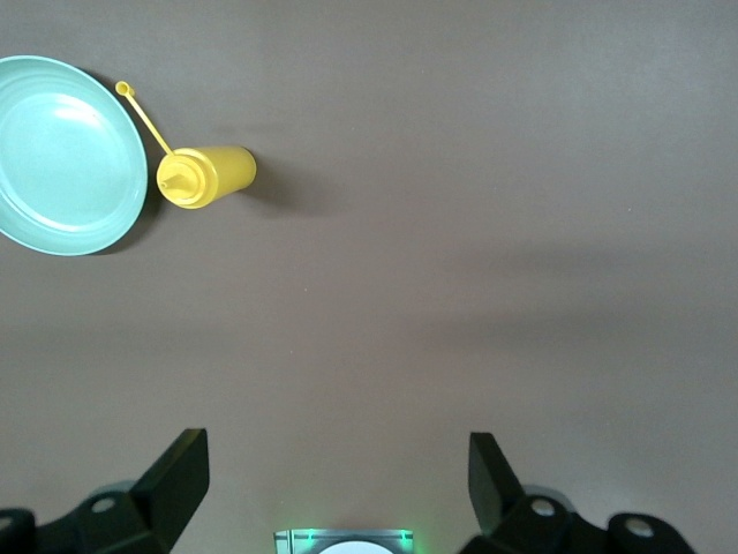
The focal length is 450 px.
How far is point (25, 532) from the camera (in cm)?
9.9
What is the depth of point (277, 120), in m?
0.468
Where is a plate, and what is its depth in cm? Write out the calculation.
Pixel: (65, 156)
Endpoints: (73, 67), (73, 255)
Span in the image = 255 − 67 = 188 px
Actual span ≈ 19.2 cm
Distance from the camera = focal length × actual span / span in the image = 450 × 19.2 / 188 = 46.0 cm
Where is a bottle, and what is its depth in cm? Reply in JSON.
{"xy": [208, 176], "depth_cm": 35.1}
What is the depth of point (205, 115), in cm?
46.7
